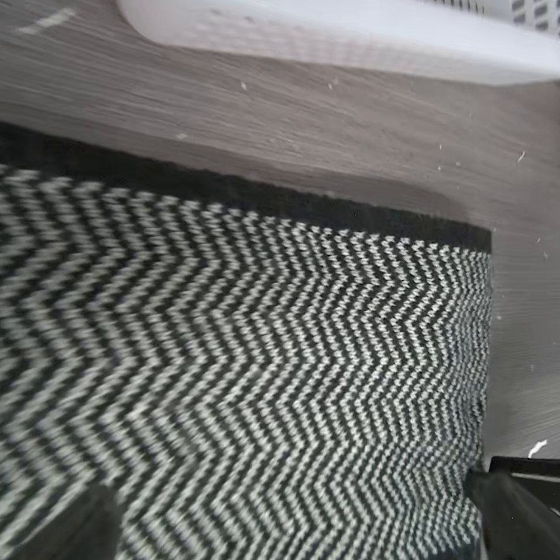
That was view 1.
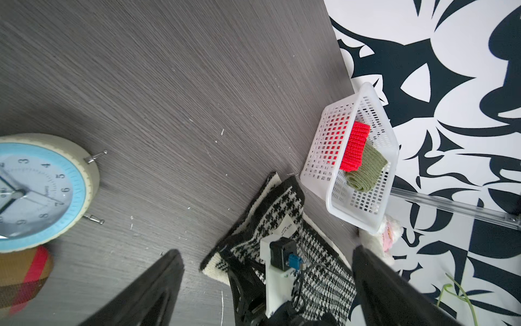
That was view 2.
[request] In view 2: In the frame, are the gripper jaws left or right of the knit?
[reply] left
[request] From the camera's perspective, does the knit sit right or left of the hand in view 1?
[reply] left
